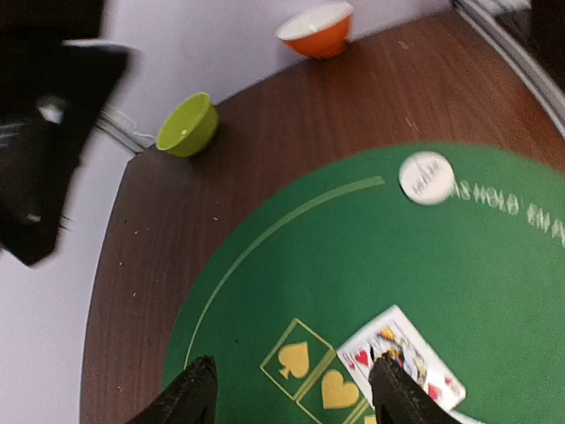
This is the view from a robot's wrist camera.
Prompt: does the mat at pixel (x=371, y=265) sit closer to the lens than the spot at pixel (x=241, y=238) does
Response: Yes.

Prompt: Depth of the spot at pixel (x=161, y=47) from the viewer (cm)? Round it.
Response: 44 centimeters.

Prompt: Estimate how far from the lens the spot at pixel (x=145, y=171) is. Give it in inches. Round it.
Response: 20 inches.

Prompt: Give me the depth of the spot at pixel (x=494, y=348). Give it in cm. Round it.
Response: 16 centimeters.

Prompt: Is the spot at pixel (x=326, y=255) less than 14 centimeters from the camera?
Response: No.

